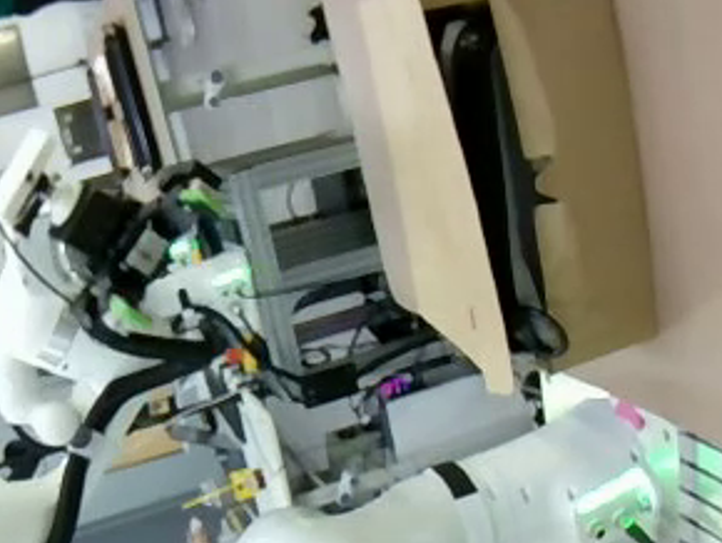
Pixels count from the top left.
[request] Say how far the spot at pixel (128, 48) is from the spot at pixel (421, 526). (Unit: m) Reply in plain English.
[reply] ~1.8 m
[request] Could you figure out which of the spot at pixel (339, 1) and the spot at pixel (128, 48) is farther away? Reply in plain English.
[reply] the spot at pixel (128, 48)
[request] Quick one: depth of the spot at pixel (349, 272) (m)? Reply in plain English.
[reply] Estimated at 2.5 m.
[request] From the viewpoint of this shot, is the spot at pixel (83, 262) under 2 m away? (Y/N)
[reply] Y
[request] Does the camera see the spot at pixel (33, 80) at a greater distance than the spot at pixel (295, 237)? (Y/N)
[reply] Y
[request] How far is the spot at pixel (349, 272) located from the spot at pixel (339, 1) (m)? Reply in plain English.
[reply] Roughly 1.7 m.
[request] Could you work out the distance between the spot at pixel (295, 237) and the spot at pixel (83, 262) (m)? Reply in plain English.
[reply] 1.8 m
